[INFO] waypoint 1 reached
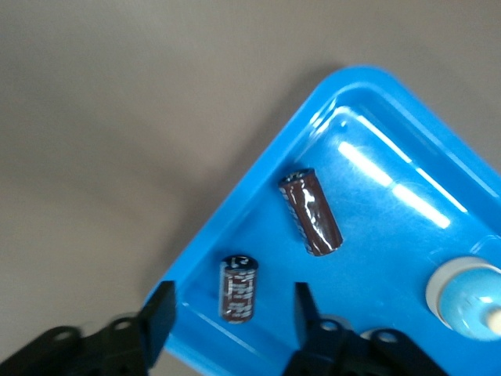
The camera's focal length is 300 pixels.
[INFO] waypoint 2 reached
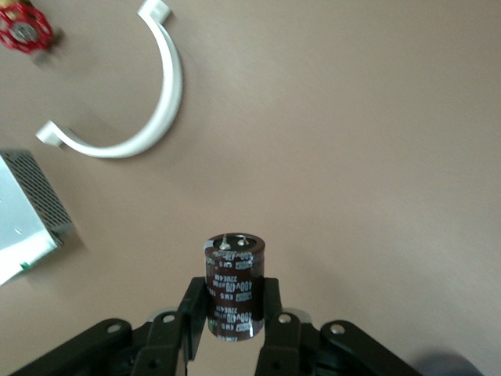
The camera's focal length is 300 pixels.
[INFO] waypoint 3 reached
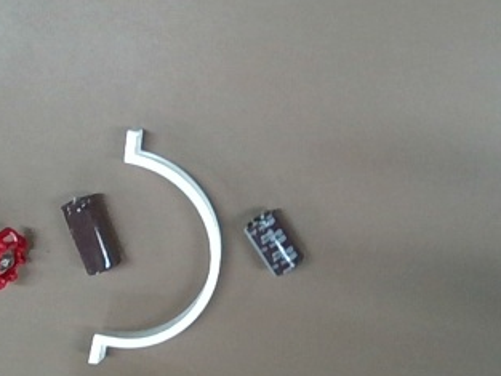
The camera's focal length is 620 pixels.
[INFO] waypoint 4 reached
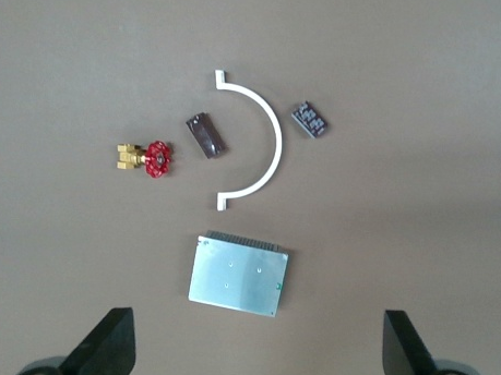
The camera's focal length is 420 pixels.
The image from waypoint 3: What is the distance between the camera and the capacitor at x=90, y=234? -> I'd estimate 49.9 cm.
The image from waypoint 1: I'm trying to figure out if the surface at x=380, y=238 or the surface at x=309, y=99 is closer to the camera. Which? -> The surface at x=309, y=99 is closer to the camera.
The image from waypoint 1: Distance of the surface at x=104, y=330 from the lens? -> Looks like 11.2 cm.
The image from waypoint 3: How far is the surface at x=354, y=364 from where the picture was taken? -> About 53.2 cm.
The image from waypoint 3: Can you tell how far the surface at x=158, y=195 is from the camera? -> Looks like 51.4 cm.
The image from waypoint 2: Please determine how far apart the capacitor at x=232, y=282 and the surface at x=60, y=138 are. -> roughly 28.4 cm
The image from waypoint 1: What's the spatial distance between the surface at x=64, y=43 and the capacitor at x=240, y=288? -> Close to 22.0 cm.
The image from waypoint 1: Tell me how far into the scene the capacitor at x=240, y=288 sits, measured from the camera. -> I'd say 23.0 cm.
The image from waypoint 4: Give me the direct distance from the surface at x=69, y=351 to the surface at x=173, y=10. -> Close to 55.3 cm.
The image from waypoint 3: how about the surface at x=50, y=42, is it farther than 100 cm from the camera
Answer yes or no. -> No.
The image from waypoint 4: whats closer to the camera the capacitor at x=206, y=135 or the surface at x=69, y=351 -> Should be the capacitor at x=206, y=135.
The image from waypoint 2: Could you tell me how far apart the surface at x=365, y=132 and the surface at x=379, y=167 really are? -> ~3.7 cm
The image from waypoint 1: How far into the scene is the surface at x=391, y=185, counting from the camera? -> Somewhere near 23.9 cm.
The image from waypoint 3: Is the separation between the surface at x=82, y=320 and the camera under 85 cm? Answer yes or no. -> Yes.
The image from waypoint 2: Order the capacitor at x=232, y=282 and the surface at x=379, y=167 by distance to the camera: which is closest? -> The capacitor at x=232, y=282 is the nearer one.
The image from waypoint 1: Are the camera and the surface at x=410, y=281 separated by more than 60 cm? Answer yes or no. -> No.
